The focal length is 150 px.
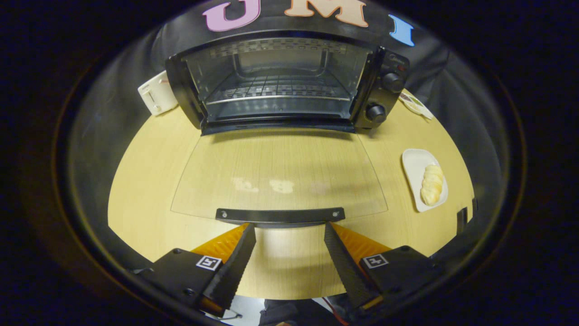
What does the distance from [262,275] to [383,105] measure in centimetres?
32.4

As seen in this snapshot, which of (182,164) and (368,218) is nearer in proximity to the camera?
(368,218)

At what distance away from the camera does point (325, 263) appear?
0.142 meters

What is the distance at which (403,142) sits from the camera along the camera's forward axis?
248 millimetres

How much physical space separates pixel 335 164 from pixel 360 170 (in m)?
0.042

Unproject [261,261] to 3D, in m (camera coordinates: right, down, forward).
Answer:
(-0.038, 0.128, 0.144)

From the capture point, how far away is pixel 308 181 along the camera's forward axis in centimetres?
20.0

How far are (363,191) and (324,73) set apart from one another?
34.3 centimetres

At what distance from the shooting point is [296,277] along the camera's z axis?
13.3 cm

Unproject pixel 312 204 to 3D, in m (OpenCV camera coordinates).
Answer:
(0.025, 0.052, 0.183)

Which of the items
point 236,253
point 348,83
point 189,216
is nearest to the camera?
point 236,253

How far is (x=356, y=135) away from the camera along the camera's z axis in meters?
0.248

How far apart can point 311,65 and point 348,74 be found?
16.5 cm

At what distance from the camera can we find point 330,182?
19.9 centimetres

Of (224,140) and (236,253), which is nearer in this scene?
(236,253)

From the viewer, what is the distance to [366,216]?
0.173m

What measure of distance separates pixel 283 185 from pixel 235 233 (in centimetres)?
9.8

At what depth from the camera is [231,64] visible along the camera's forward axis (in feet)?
0.797

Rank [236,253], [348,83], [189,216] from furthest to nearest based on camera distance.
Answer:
[348,83] > [189,216] > [236,253]

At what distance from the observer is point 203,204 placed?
0.177 metres

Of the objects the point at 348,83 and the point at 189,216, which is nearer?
the point at 189,216

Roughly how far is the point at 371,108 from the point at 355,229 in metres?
0.204

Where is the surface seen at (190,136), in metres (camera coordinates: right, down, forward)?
(-0.211, -0.077, 0.245)
